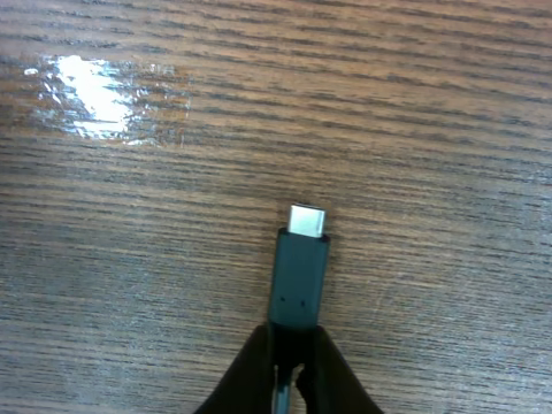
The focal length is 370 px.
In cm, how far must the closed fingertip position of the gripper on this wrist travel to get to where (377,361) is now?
2.4

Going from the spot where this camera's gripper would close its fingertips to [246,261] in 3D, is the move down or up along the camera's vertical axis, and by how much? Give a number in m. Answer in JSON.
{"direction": "up", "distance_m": 0.021}

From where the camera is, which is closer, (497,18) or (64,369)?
(497,18)

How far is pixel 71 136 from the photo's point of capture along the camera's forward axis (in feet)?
0.287

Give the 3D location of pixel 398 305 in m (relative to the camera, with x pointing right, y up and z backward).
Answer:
(0.031, -0.025, -0.092)

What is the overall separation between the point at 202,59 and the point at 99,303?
2.59 inches

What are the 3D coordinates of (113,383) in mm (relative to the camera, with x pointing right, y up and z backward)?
(-44, -48, -102)

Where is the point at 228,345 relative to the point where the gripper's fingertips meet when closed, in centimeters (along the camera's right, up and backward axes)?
(-1.6, -0.1, -0.3)

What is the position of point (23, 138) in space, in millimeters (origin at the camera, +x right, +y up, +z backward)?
(-59, 16, -88)

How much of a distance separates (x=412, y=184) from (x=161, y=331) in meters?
0.073

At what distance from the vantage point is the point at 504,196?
0.084m

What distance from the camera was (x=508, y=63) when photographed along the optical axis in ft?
0.255

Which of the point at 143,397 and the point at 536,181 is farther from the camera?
the point at 143,397

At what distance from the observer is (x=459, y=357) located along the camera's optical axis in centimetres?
9.4

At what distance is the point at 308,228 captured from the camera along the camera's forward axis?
0.085m

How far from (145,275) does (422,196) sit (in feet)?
0.230

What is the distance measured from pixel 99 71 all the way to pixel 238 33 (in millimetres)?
32

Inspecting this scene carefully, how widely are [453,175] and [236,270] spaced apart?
5.6cm

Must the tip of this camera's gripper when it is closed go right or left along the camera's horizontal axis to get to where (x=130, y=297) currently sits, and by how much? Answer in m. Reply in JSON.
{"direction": "left", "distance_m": 0.040}

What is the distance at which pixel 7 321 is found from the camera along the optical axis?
10.0cm

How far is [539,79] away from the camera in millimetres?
78

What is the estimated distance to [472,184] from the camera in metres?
0.084

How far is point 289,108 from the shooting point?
83 mm

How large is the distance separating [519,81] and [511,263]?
0.139 feet

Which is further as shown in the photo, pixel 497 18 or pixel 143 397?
pixel 143 397
